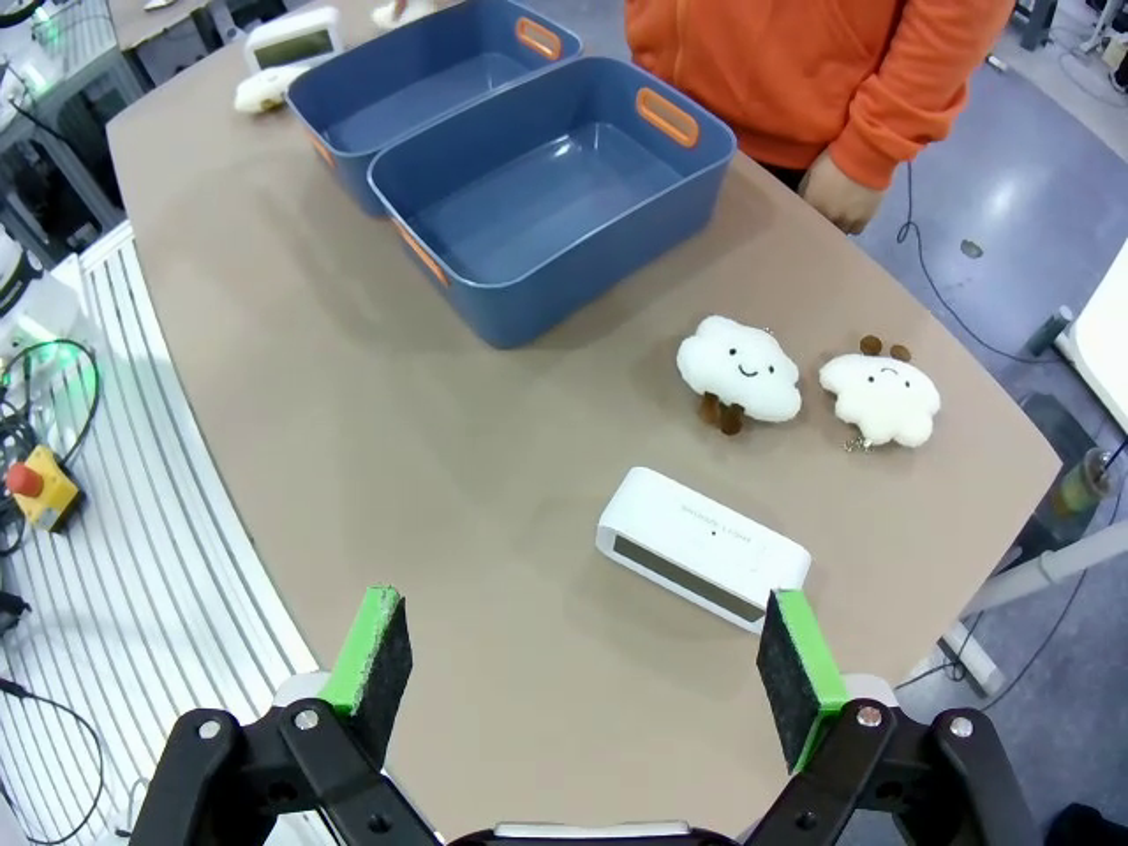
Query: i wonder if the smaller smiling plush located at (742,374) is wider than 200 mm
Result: No.
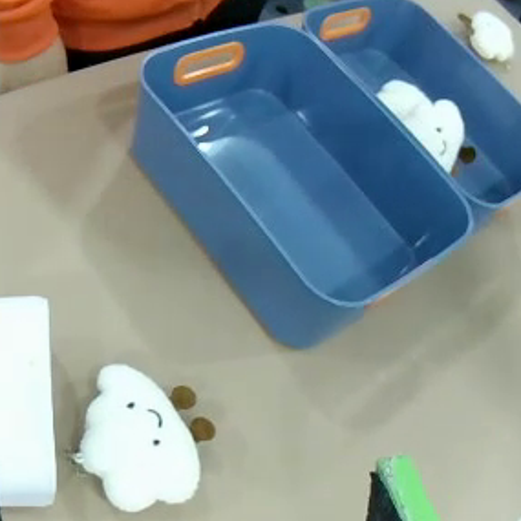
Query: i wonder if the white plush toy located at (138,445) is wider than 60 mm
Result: Yes.
